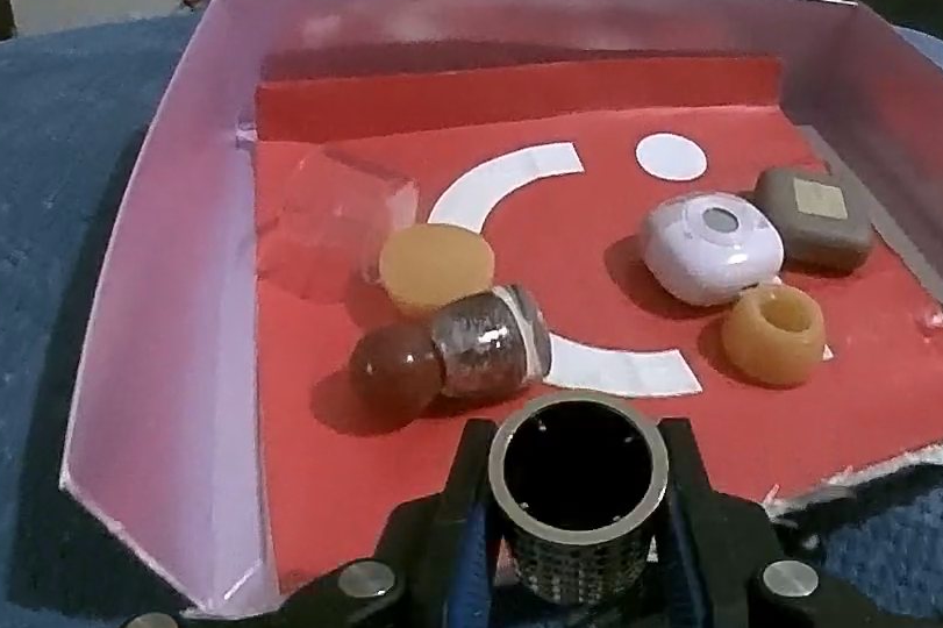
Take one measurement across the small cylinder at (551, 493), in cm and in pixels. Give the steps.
Physical size ≈ 2.4 cm
Endpoints: (487, 477), (653, 519)
Size in the image = √((653 - 487)² + (519 - 477)²) = 171 px
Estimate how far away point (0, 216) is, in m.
0.23
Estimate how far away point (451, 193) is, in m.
0.28
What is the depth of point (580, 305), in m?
0.25
